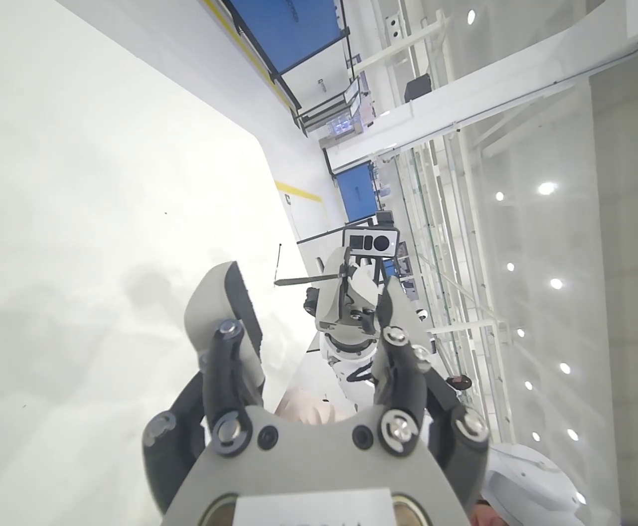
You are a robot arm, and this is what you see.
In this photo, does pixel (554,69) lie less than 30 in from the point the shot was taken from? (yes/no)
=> no
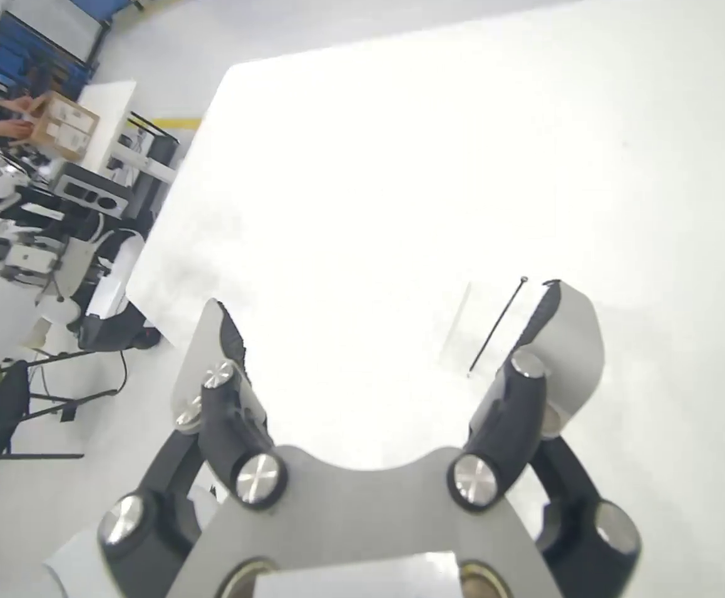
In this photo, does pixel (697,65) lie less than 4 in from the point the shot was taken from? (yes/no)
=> no
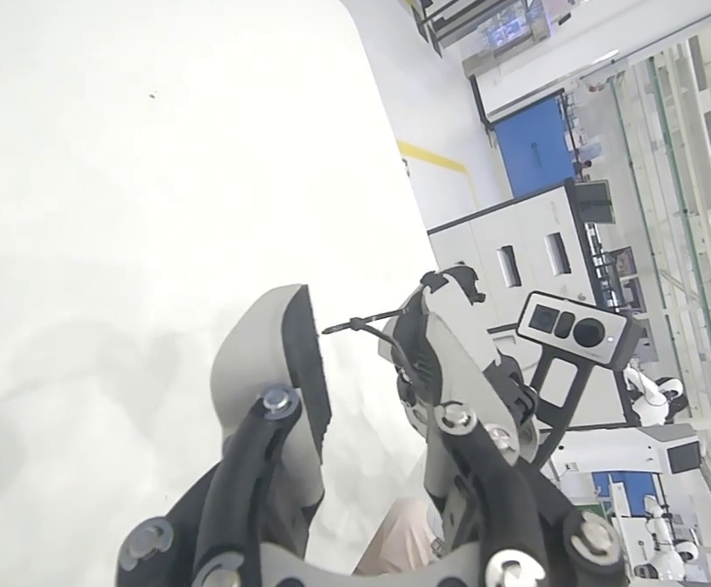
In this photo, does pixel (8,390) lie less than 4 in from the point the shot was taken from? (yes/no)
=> no
